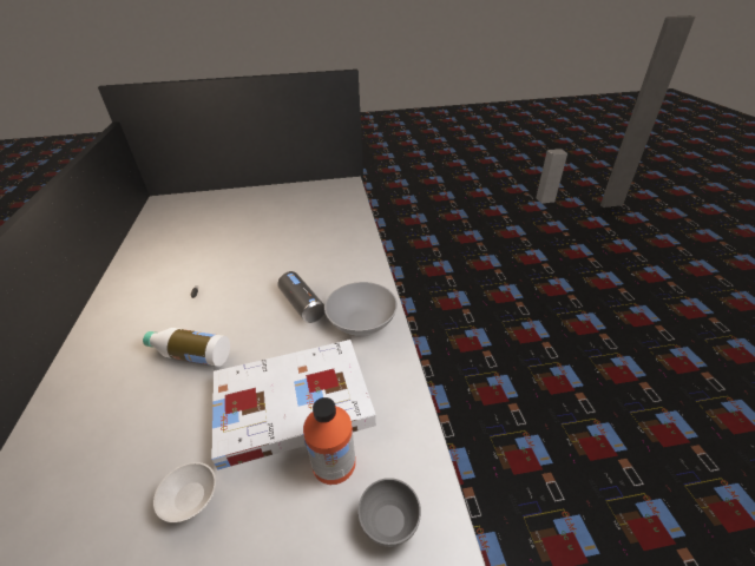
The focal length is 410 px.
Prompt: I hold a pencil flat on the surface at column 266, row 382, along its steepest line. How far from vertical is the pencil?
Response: About 90 degrees

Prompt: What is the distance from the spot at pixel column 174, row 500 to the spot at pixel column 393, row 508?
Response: About 310 mm

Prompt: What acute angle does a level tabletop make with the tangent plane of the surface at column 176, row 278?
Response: About 0 degrees

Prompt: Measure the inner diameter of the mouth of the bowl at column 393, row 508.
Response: About 77 mm

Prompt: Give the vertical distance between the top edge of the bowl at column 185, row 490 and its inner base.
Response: About 19 mm

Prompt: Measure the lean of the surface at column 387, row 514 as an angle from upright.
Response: About 90 degrees

